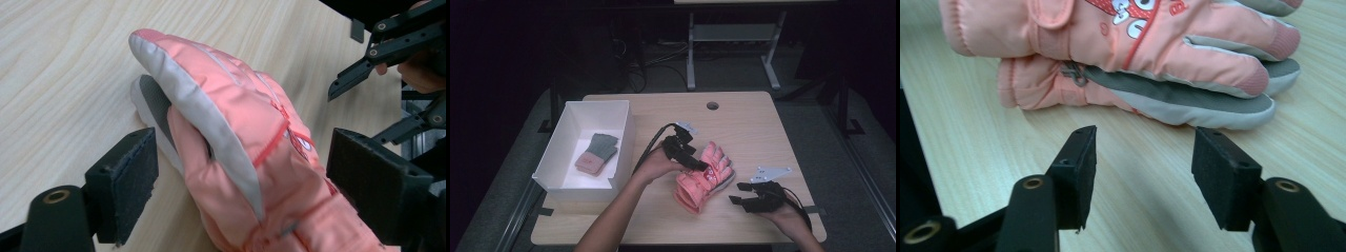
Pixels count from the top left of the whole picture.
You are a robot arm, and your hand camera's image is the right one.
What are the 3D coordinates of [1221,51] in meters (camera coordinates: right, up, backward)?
(0.053, 0.041, -0.123)

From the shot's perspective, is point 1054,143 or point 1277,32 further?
point 1054,143

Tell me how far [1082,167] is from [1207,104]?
0.10 m

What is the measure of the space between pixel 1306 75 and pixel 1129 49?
0.15 metres

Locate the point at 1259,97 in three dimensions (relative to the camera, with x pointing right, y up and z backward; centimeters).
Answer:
(8.2, 1.7, -13.6)

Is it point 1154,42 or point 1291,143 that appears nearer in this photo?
point 1154,42

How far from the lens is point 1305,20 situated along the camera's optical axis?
0.20 metres

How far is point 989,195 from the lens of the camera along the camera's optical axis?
152mm

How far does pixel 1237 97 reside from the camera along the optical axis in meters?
0.14

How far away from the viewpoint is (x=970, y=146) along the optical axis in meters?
0.17

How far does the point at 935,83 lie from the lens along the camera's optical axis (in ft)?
0.69

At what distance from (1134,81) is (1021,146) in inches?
3.76

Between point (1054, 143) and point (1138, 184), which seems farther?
point (1054, 143)

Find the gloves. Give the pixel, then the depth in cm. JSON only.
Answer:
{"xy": [1147, 58], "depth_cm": 12.2}

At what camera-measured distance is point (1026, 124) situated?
0.583 feet

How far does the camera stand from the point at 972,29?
0.12m

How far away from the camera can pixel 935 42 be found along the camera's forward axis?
24.4 centimetres

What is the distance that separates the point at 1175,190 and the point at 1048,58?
117 mm
